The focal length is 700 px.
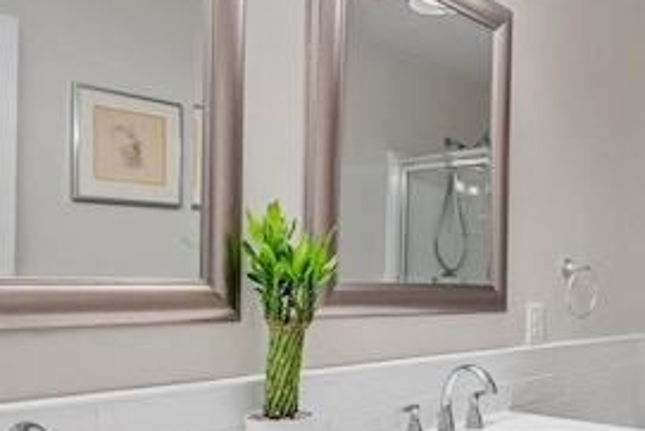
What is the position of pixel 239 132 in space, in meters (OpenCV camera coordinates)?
(-0.13, -0.14, 1.30)

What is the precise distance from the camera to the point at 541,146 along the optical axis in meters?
1.93

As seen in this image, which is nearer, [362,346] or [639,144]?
[362,346]

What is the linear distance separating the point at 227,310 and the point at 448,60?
0.84 m

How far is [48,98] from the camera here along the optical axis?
113cm

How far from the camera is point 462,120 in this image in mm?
1707

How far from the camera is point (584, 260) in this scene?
2054mm

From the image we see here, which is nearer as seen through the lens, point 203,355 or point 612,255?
point 203,355

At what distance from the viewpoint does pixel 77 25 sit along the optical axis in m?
1.17

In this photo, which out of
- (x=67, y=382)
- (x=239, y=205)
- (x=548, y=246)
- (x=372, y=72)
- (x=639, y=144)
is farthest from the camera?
(x=639, y=144)

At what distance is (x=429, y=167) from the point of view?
5.36 ft

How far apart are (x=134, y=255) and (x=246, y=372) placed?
0.28 metres

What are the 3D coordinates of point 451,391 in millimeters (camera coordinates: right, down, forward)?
(291, 399, 1539)

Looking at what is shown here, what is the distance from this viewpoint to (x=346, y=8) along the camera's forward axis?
1.50 meters

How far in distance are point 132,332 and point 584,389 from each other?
1.38 meters

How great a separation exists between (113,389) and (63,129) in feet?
1.27

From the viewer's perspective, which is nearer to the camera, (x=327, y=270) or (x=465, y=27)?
(x=327, y=270)

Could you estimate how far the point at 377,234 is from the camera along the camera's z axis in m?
1.51

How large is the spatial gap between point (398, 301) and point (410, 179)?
11.0 inches

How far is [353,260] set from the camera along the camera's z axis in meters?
1.47

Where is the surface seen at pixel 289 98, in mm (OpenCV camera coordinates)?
(-50, -216, 1402)

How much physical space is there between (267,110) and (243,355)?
0.45 metres

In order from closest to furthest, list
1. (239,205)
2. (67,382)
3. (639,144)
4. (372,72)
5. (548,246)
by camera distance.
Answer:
(67,382) < (239,205) < (372,72) < (548,246) < (639,144)
